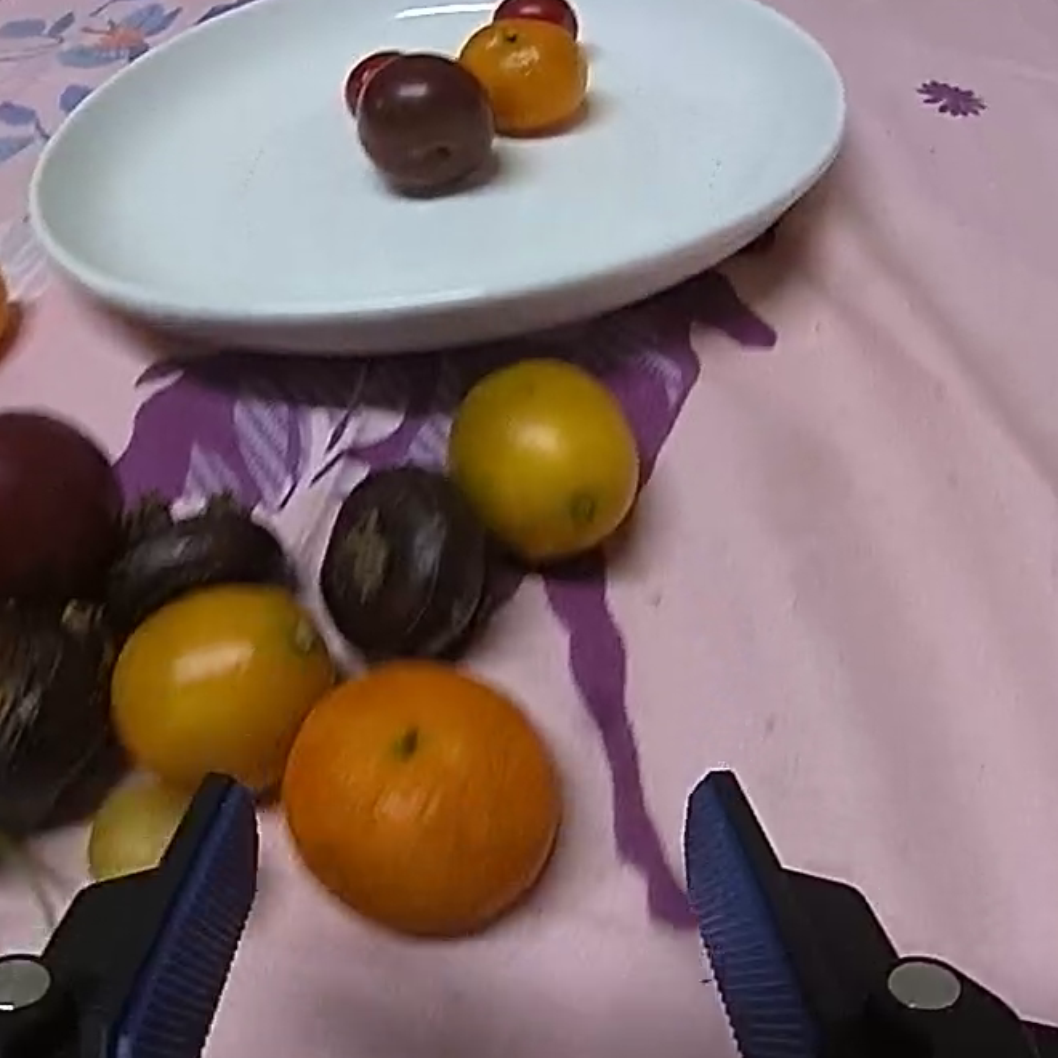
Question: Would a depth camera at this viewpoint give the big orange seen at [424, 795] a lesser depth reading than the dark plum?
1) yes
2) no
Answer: 1

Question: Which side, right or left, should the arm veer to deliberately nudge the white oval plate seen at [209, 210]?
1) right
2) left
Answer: 2

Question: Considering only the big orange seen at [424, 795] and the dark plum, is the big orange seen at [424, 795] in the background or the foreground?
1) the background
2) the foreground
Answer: 2

